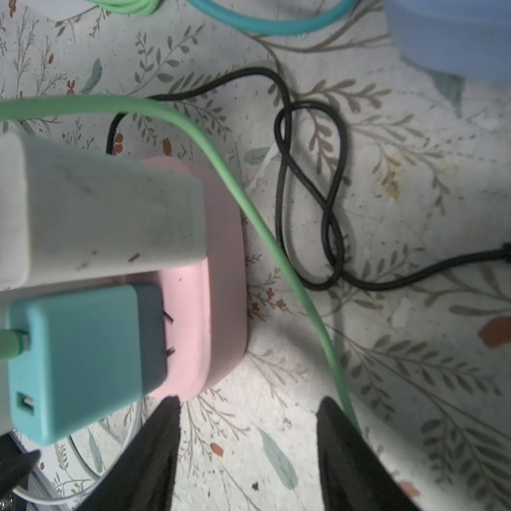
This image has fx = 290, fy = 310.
Reading the camera's view from left to right, is the gripper reached before the teal plug near <84, 354>?

no

To grab the teal plug near <84, 354>, should the gripper head left or right in the camera's view?

left

